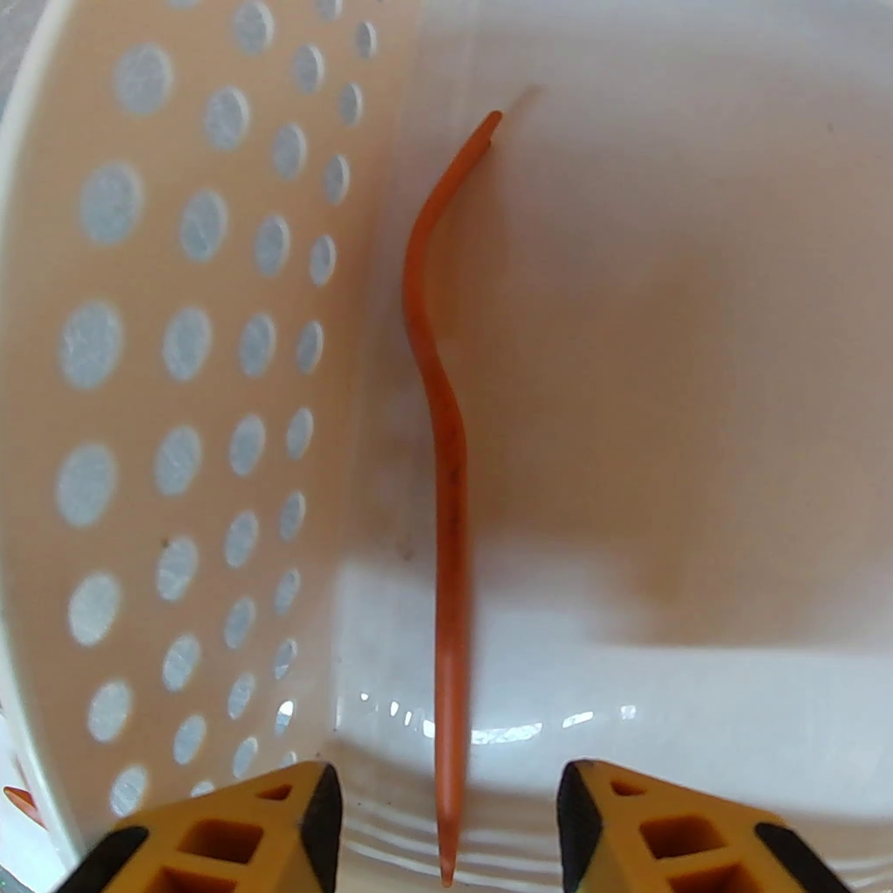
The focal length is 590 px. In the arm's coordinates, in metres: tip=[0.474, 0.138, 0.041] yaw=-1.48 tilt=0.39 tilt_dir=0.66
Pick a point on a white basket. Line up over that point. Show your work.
White basket: at (710, 262)
Where the gripper would land: (481, 684)
Gap right in the picture: about 0.044 m
Gap up in the picture: about 0.087 m
Picture right, in the arm's axes = (cos(yaw), sin(yaw)) = (cos(-1.48), sin(-1.48)) = (0.091, -0.996)
Picture up, in the arm's axes = (-sin(yaw), cos(yaw)) = (0.996, 0.091)
Move = gap right * picture right + gap up * picture up = 0.044 * (0.091, -0.996) + 0.087 * (0.996, 0.091) = (0.091, -0.036) m
New position = tip + move = (0.474, 0.138) + (0.091, -0.036) = (0.565, 0.102) m
Distance to move = sqrt(0.091^2 + (-0.036)^2) = 0.098 m
Already lined up (within 0.02 m)? 0.098 >= 0.02, so no
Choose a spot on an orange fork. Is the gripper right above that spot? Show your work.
Orange fork: at (453, 565)
Where the gripper would land: (481, 684)
Gap right in the picture: about -0.004 m
Gap up in the picture: about 0.029 m
Picture right, in the arm's axes = (cos(yaw), sin(yaw)) = (cos(-1.48), sin(-1.48)) = (0.091, -0.996)
Picture up, in the arm's axes = (-sin(yaw), cos(yaw)) = (0.996, 0.091)
Move = gap right * picture right + gap up * picture up = -0.004 * (0.091, -0.996) + 0.029 * (0.996, 0.091) = (0.029, 0.007) m
New position = tip + move = (0.474, 0.138) + (0.029, 0.007) = (0.503, 0.145) m
Distance to move = sqrt(0.029^2 + 0.007^2) = 0.030 m
Lined up (within 0.02 m)? 0.030 >= 0.02, so no
